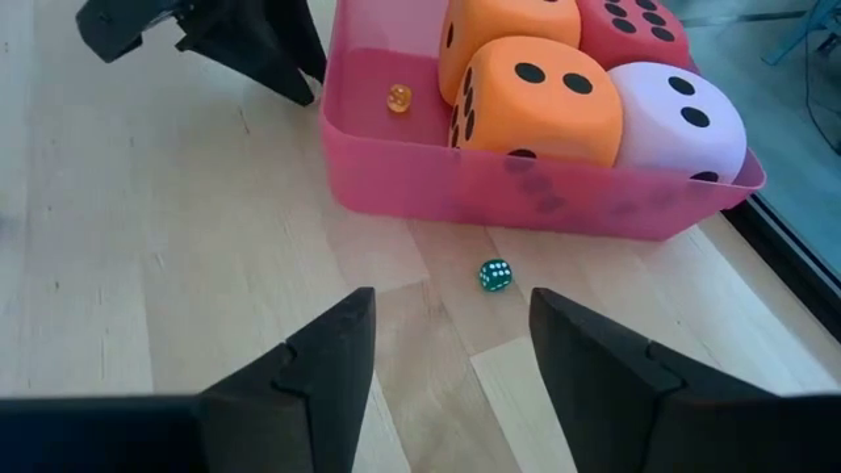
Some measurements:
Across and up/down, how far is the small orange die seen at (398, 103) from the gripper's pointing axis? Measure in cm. left by 2.5, then up by 3.9
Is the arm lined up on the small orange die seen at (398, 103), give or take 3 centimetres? No
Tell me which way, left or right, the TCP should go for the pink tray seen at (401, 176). left
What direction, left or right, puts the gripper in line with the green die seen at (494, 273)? right
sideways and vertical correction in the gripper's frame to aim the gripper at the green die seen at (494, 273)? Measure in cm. right by 3.1, then down by 4.5
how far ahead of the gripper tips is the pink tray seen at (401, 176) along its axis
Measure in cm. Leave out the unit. 11.8
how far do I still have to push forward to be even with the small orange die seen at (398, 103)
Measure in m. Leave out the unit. 0.219
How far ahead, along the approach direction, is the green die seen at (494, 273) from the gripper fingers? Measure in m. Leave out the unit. 0.116
